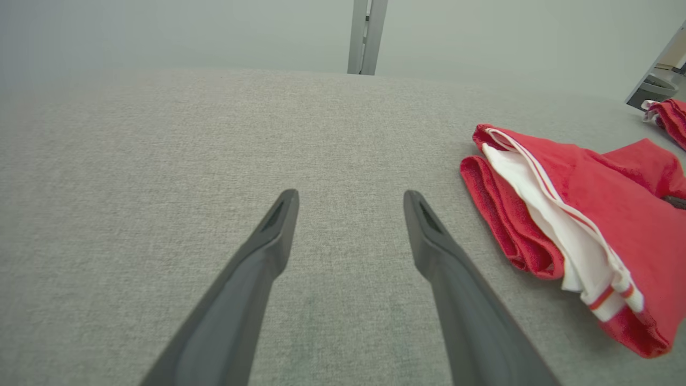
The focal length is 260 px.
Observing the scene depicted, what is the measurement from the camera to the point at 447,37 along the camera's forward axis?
2.224 ft

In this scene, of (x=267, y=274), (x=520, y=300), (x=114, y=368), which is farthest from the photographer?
(x=520, y=300)

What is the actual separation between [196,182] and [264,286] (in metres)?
0.155

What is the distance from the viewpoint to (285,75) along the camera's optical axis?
1.236ft

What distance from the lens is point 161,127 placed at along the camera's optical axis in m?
0.240

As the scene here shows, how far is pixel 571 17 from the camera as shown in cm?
68.8

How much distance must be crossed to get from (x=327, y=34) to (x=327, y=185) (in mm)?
558

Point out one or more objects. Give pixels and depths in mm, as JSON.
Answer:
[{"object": "garment", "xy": [579, 214], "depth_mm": 170}]

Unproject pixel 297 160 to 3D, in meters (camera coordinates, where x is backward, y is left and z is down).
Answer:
(-0.225, 0.041, -0.019)

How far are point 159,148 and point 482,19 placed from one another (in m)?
0.781

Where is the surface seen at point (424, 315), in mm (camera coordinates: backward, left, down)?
(-149, -46, 77)

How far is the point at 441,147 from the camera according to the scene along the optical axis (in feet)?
0.853

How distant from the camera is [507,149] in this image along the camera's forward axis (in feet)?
0.746

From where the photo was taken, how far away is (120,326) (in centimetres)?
12.7

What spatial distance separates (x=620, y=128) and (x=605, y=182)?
0.818 ft

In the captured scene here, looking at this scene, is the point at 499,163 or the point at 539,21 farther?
the point at 539,21

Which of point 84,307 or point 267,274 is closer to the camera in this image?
point 267,274

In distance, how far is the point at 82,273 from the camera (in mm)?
141
